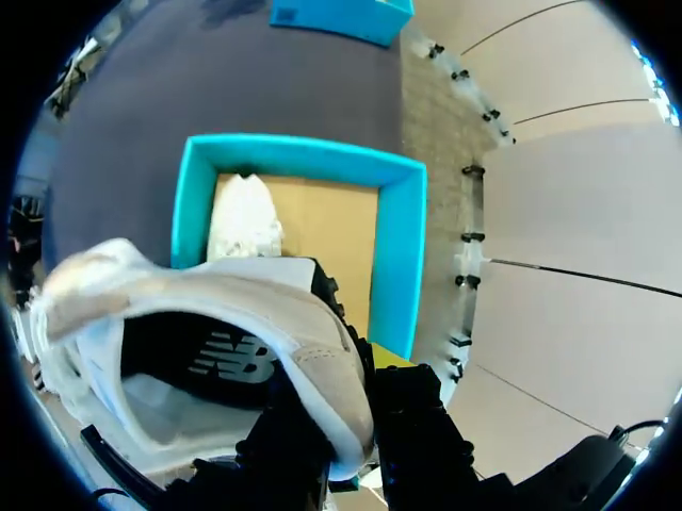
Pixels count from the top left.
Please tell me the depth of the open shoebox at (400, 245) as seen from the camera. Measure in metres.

0.327

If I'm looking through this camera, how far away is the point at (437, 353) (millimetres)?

1549

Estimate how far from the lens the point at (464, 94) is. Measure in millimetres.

1437

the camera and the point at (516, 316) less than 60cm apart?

No

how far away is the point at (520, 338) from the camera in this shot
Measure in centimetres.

110.0

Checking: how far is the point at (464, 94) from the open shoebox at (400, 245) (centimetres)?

208.1

